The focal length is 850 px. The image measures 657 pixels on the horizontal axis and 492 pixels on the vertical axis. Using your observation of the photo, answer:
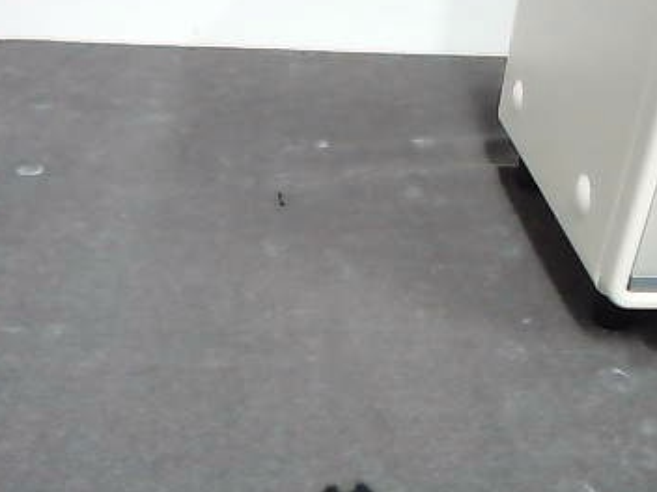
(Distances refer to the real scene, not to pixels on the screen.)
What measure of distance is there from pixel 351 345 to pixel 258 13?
430mm

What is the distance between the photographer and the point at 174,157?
521 millimetres

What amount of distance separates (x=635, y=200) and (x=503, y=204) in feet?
0.535

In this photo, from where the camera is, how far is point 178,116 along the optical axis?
576 millimetres

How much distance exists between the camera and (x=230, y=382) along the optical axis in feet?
1.090

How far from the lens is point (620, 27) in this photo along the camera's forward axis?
0.338 meters

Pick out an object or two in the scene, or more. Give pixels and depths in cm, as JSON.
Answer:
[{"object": "bare table", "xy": [112, 343], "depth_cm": 35.3}]

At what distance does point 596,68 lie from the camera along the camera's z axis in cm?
36.2

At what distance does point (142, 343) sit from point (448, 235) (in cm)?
17.8

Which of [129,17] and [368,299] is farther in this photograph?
[129,17]

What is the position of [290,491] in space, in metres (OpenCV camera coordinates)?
(-0.013, 0.084, 0.284)

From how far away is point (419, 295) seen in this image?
39.6 centimetres

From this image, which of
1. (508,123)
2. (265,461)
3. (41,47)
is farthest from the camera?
(41,47)

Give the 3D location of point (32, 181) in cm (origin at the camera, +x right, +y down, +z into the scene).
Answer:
(-16.4, -3.5, 48.0)

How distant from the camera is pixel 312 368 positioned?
0.343 m

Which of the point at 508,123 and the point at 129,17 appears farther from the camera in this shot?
the point at 129,17

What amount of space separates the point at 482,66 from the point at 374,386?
1.450ft

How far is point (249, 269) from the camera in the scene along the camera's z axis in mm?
410
